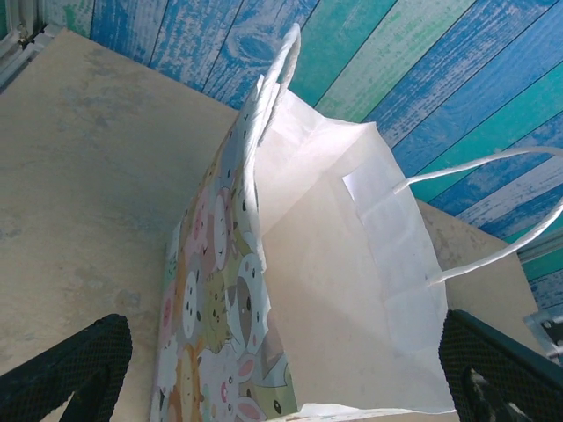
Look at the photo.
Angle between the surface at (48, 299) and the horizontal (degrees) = 0
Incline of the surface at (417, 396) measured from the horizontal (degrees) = 89
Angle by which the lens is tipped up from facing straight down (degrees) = 44
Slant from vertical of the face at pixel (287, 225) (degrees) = 2
